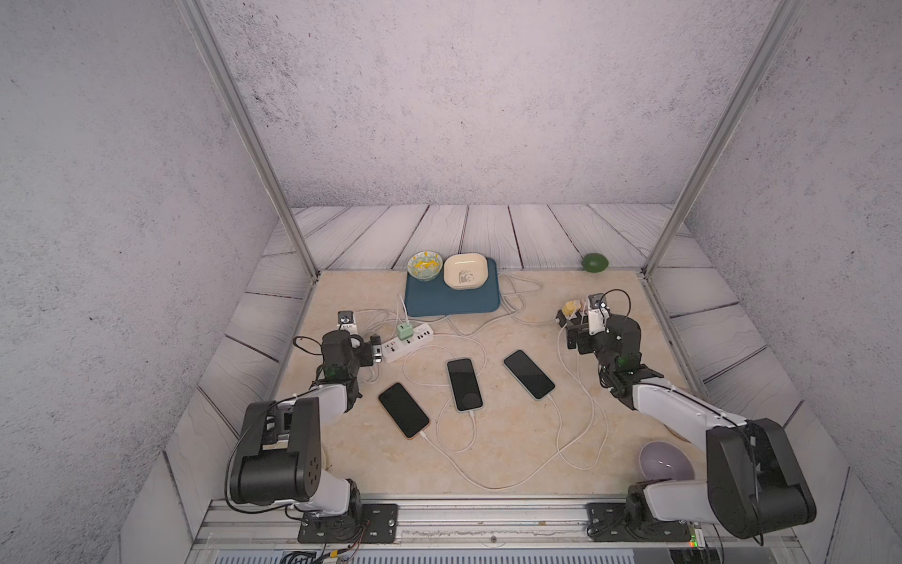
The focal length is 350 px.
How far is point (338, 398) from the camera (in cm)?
65.3
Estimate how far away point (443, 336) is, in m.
1.060
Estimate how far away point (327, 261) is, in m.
1.247
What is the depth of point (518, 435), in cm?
87.6
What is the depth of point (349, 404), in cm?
70.0
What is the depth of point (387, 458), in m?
0.838
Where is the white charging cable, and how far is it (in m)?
(557, 437), 0.860 m
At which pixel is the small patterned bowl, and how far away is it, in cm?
(423, 265), 121.0 cm
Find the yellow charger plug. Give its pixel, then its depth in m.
(570, 308), 1.047 m
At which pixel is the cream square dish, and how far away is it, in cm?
(466, 270), 119.4 cm
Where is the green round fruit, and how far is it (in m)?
(593, 262), 1.203 m
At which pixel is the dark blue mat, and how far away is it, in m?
(432, 297), 1.143 m
